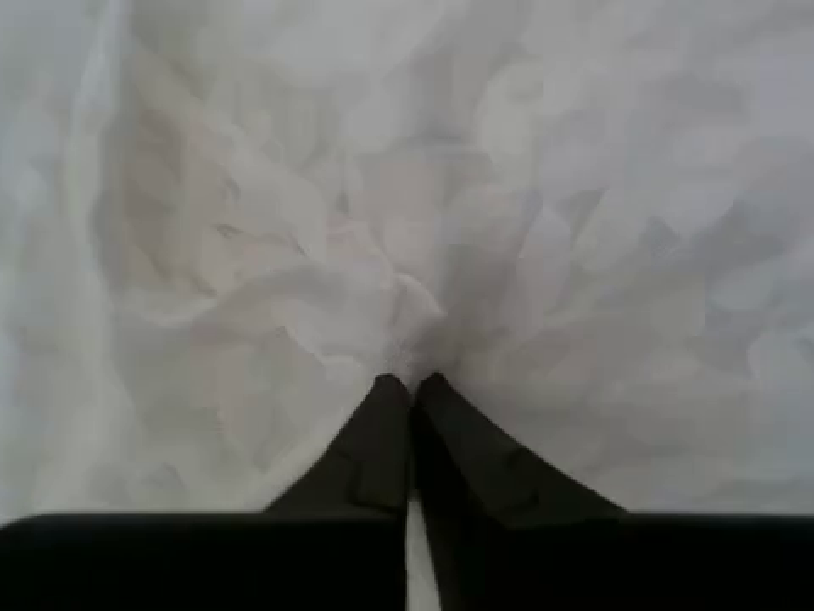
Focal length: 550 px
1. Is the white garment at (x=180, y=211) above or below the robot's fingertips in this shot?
above
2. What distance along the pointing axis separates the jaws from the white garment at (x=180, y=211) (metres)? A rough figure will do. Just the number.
0.04
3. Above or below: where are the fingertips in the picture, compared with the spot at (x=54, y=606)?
above
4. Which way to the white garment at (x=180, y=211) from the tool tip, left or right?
left
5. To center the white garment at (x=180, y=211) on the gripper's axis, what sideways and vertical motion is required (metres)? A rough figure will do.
left 0.05; up 0.03
